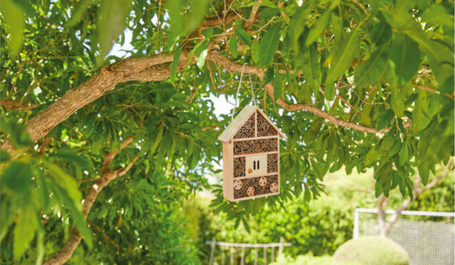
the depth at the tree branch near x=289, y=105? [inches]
Around 116.4 in.
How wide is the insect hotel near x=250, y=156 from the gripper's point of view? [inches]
Close to 9.5 in.
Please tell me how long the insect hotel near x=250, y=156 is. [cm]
Best guess, 39.7 cm.
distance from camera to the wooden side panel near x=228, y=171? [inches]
About 104.1 in from the camera.
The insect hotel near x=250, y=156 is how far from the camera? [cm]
268.9 cm.
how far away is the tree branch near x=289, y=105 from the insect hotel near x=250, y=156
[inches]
15.9 in
